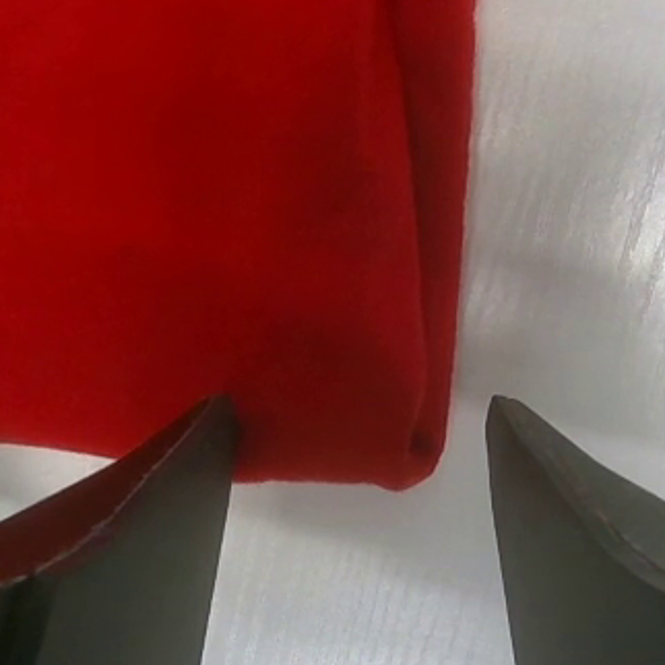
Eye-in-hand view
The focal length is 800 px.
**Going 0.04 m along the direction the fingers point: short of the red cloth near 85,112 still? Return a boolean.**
true

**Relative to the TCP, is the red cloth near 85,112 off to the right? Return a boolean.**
false

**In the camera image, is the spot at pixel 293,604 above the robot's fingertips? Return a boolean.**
false

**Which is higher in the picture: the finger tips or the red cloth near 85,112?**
the red cloth near 85,112

